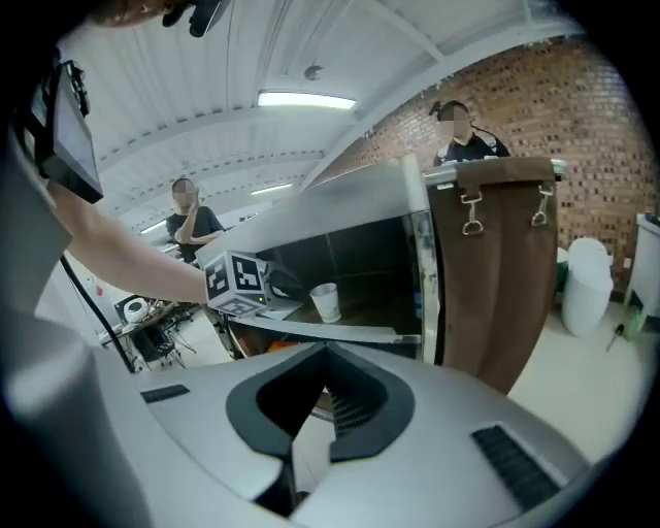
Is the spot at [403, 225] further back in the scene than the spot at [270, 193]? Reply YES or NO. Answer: NO
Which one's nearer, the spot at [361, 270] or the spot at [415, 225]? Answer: spot at [415, 225]
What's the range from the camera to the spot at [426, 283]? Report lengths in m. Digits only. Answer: 0.203
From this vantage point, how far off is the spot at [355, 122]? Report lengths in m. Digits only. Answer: 1.939
